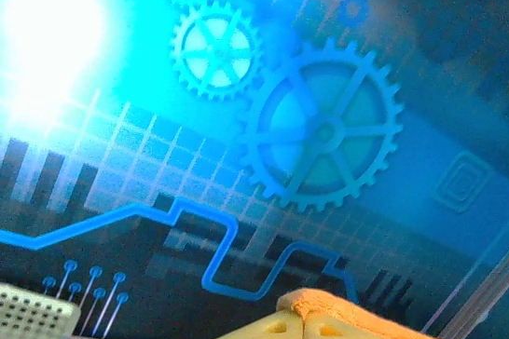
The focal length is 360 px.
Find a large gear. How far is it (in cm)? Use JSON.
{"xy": [320, 119], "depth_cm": 58.0}
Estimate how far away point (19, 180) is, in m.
0.482
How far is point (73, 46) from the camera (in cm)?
43.6
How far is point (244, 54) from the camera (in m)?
0.501
